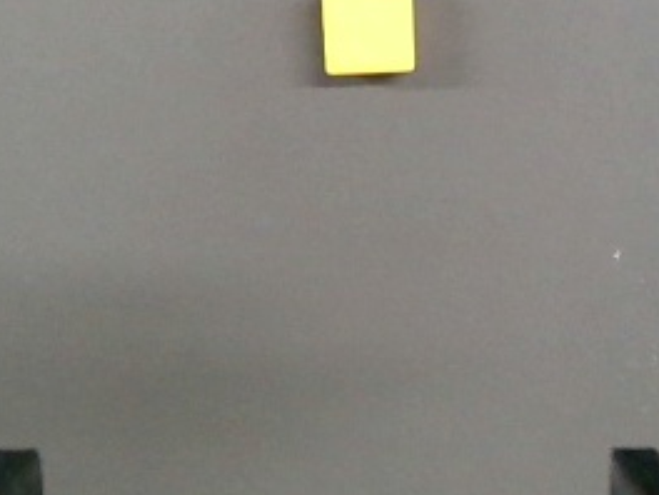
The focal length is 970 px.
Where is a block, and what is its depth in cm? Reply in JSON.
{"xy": [370, 28], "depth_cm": 53.8}
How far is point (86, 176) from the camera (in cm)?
60.9
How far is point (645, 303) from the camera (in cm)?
60.8
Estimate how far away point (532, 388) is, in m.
0.620
